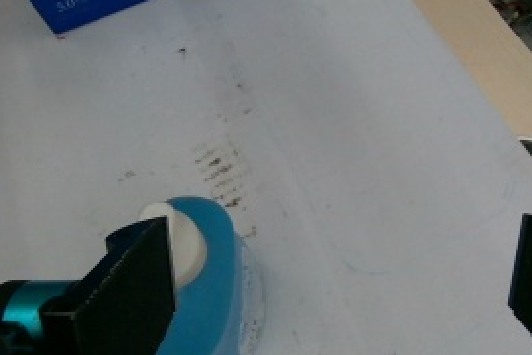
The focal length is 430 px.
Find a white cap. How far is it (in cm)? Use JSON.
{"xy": [188, 247], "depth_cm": 17.8}
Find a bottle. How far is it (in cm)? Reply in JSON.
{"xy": [211, 338], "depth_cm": 20.2}
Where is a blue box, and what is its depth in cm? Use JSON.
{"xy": [71, 0], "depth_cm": 42.9}
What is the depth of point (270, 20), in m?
0.457
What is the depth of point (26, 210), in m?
0.391
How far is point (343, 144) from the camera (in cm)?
40.4
